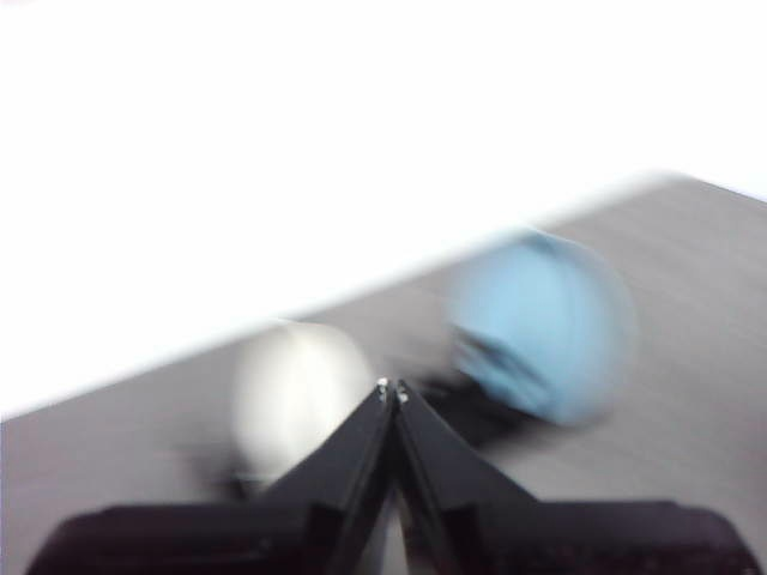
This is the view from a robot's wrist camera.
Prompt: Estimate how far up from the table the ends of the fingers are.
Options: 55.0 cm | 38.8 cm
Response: 38.8 cm

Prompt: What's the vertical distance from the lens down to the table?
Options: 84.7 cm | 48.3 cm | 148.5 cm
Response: 48.3 cm

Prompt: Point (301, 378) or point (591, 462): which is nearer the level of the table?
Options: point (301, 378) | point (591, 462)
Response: point (591, 462)

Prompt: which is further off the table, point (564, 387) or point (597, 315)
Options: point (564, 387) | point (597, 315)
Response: point (597, 315)

